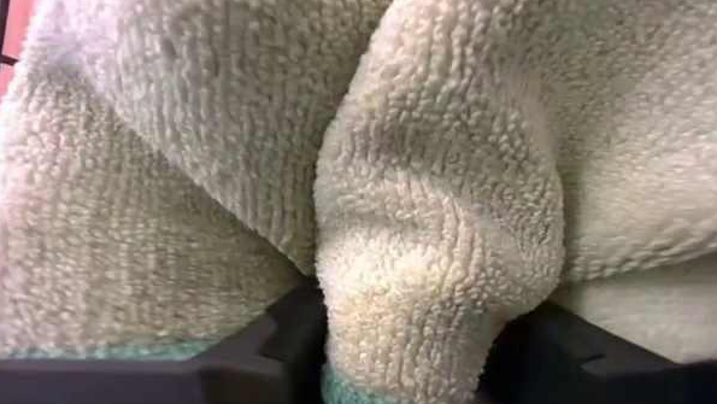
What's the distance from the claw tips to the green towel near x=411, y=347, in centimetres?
4.6
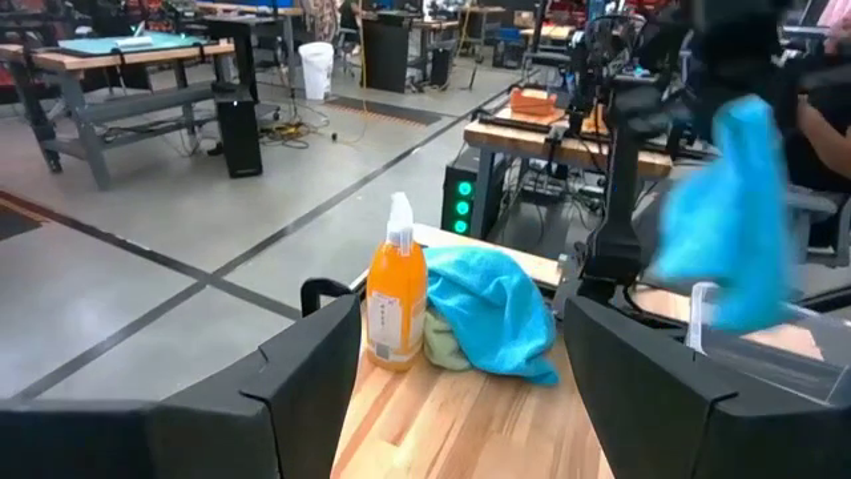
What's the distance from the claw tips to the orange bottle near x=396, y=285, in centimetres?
44.2
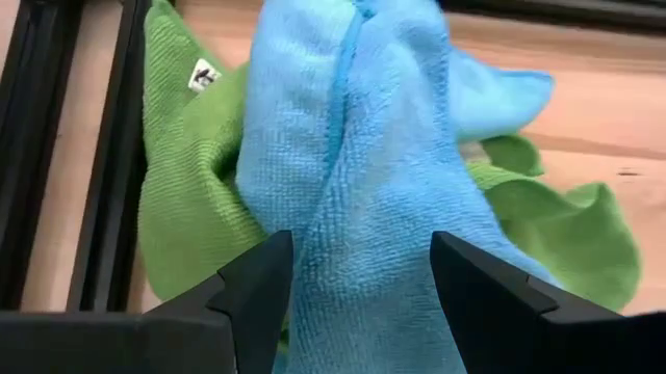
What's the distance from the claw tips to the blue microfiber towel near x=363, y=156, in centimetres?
3.2
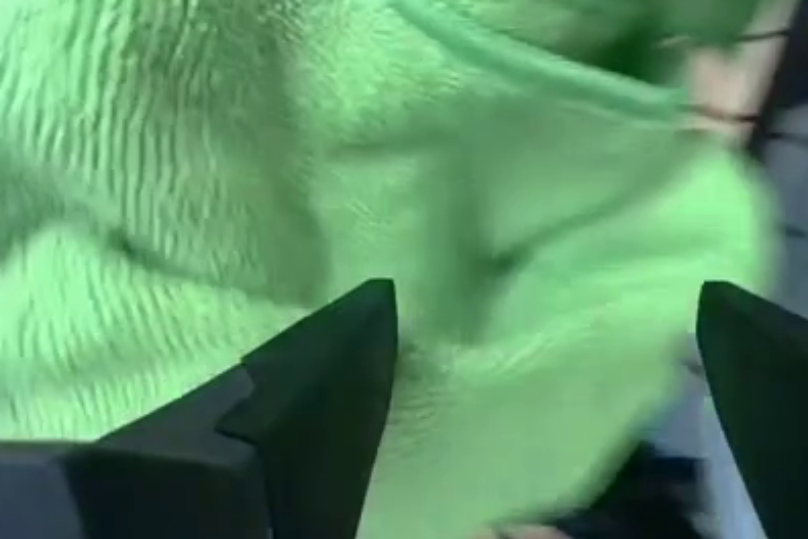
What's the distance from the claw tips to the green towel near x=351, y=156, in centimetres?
4.5
